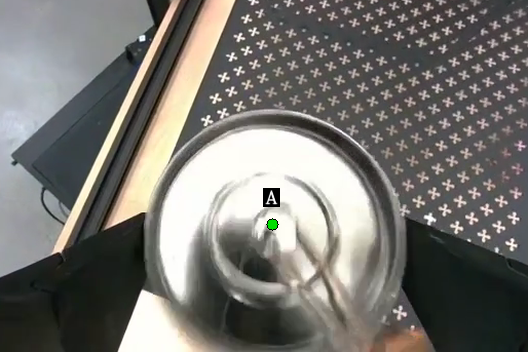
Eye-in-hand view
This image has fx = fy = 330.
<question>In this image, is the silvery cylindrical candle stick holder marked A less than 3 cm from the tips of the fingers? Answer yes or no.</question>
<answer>Yes</answer>
